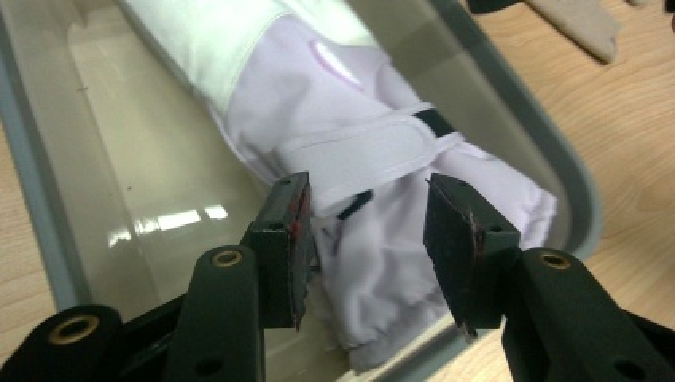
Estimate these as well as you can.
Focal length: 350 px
* **the strapped cuff at (358, 150) range from camera (millimeters):** 127
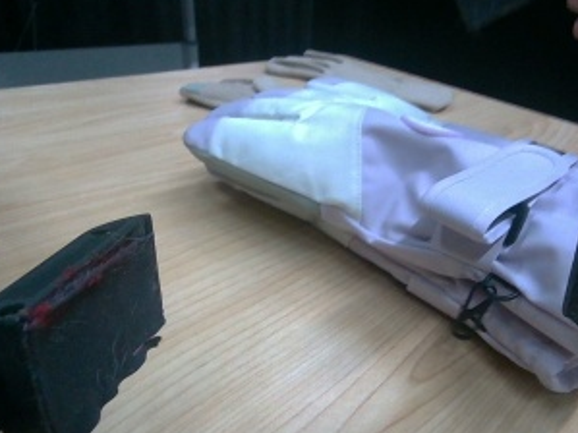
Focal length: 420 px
* **the stacked gloves at (377, 169) range from camera (millimeters):** 208
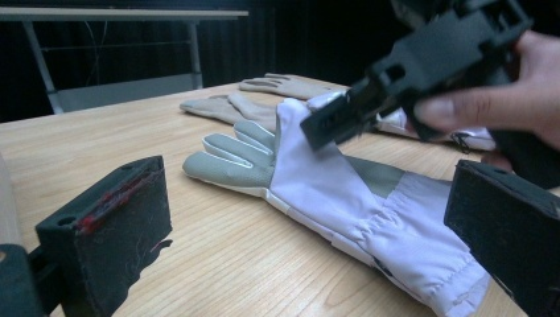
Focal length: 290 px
* **the point at (185, 229) range from camera (millimeters):** 206
